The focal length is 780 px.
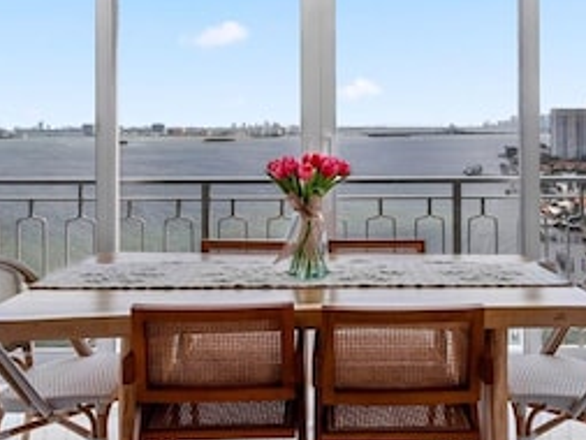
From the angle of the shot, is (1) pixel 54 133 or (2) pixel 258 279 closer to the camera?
(2) pixel 258 279

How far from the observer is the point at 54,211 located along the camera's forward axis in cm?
474

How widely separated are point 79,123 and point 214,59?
0.85 metres

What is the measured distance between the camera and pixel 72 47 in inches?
169

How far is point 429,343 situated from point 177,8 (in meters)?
2.66

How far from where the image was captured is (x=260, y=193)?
455 centimetres

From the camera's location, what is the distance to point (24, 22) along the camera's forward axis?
4327 millimetres

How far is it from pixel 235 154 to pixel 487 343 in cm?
222

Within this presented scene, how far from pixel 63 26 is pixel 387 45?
1798 millimetres

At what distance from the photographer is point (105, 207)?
4168 mm

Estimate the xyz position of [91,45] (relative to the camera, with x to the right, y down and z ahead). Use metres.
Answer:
(-1.10, -0.96, 4.25)

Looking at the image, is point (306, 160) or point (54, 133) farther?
point (54, 133)

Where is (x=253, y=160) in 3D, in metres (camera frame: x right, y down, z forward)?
(-0.22, -0.33, 4.30)

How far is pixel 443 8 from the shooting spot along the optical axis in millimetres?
4070

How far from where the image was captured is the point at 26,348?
10.0ft

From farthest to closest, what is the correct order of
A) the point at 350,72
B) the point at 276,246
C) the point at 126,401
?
1. the point at 350,72
2. the point at 276,246
3. the point at 126,401

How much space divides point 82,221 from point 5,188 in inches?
18.7

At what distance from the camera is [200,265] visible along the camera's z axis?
302 cm

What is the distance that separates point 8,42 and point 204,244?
1862 millimetres

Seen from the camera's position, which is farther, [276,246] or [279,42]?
[279,42]

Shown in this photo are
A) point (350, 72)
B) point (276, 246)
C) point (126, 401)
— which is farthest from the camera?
point (350, 72)

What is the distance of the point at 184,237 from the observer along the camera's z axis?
4.78 meters

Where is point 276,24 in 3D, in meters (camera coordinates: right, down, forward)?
(-0.09, -1.04, 4.08)
